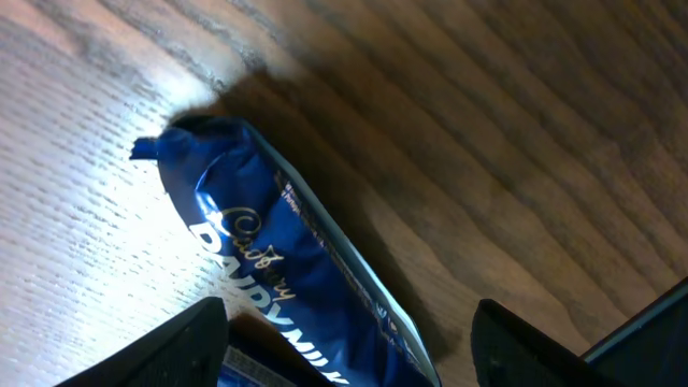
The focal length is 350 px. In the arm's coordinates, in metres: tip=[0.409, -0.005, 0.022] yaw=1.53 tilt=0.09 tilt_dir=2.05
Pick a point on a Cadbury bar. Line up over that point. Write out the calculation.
Cadbury bar: at (269, 258)
Going straight down, the gripper lands at: (341, 291)
Error right in the picture ≈ -0.020 m
Error up in the picture ≈ 0.015 m
Picture right, in the arm's axes = (cos(yaw), sin(yaw)) = (cos(1.53), sin(1.53)) = (0.041, 0.999)
Picture up, in the arm's axes = (-sin(yaw), cos(yaw)) = (-0.999, 0.041)
Move = error right × picture right + error up × picture up = -0.020 × (0.041, 0.999) + 0.015 × (-0.999, 0.041) = (-0.016, -0.019) m
Target = tip + move = (0.409, -0.005) + (-0.016, -0.019) = (0.393, -0.024) m
Length of the move = √((-0.016)² + (-0.019)²) = 0.025 m
Lined up before the move (within 0.02 m)? 0.025 ≥ 0.02, so no
